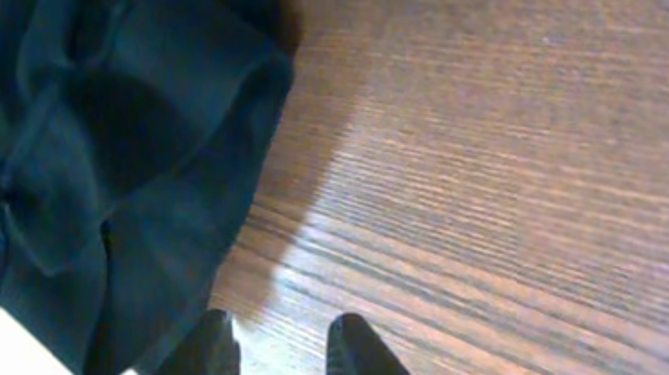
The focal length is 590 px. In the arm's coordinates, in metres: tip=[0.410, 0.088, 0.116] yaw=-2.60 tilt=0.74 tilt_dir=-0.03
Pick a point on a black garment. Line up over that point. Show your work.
Black garment: at (106, 111)
Spot straight below the gripper: (512, 215)
Error right in the picture ≈ -0.150 m
Error up in the picture ≈ 0.032 m
Picture right, in the arm's axes = (cos(yaw), sin(yaw)) = (cos(-2.60), sin(-2.60)) = (-0.857, -0.516)
Picture up, in the arm's axes = (-sin(yaw), cos(yaw)) = (0.516, -0.857)
Move = error right × picture right + error up × picture up = -0.150 × (-0.857, -0.516) + 0.032 × (0.516, -0.857) = (0.145, 0.050) m
Target = tip + move = (0.410, 0.088) + (0.145, 0.050) = (0.555, 0.138) m
Distance to move = √(0.145² + 0.050²) = 0.153 m
Lined up before the move (within 0.02 m)? 0.153 ≥ 0.02, so no
